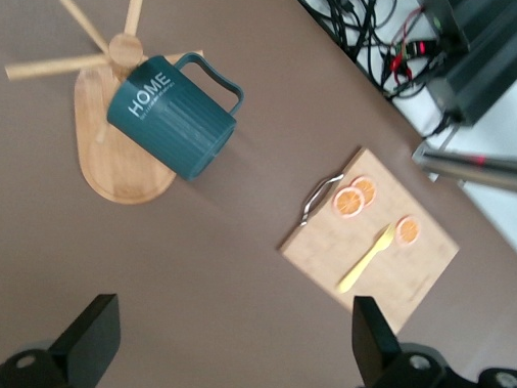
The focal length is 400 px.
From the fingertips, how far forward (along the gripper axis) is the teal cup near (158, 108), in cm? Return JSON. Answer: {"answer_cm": 19}
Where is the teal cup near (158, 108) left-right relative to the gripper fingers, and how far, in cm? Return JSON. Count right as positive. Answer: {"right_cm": -8}
